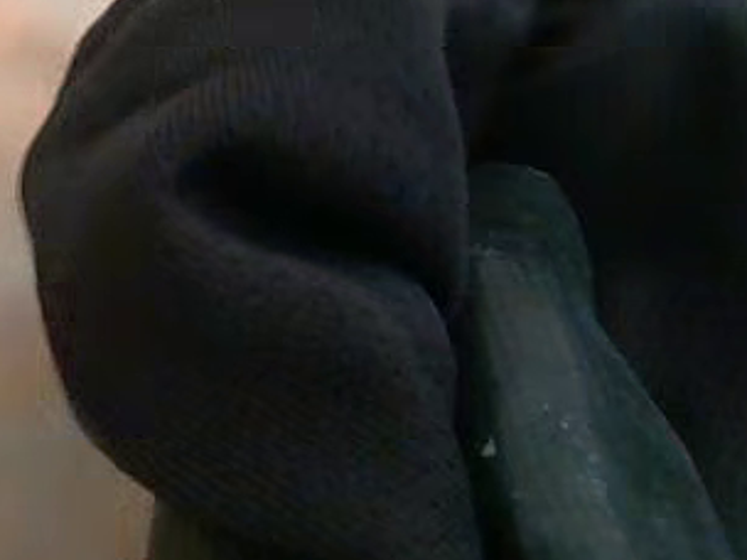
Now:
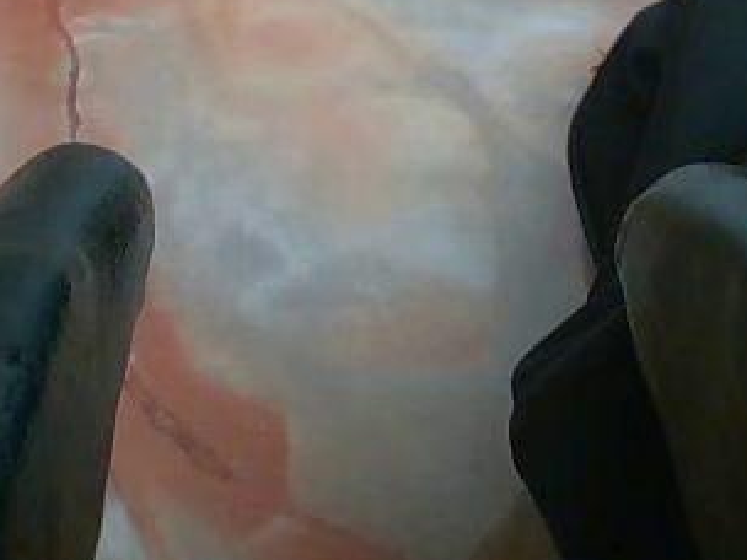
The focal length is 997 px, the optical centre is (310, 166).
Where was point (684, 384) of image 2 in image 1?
on the gripper
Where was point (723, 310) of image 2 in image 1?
on the gripper
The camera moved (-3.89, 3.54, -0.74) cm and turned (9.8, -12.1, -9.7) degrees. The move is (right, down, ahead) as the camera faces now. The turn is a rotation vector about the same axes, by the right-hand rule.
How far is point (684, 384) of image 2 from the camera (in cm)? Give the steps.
In image 1: it moves with the camera, so can't triangulate
Depth by eye ≈ 8.8 cm
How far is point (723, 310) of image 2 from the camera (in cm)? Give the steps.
In image 1: it moves with the camera, so can't triangulate
Depth by eye ≈ 8.1 cm
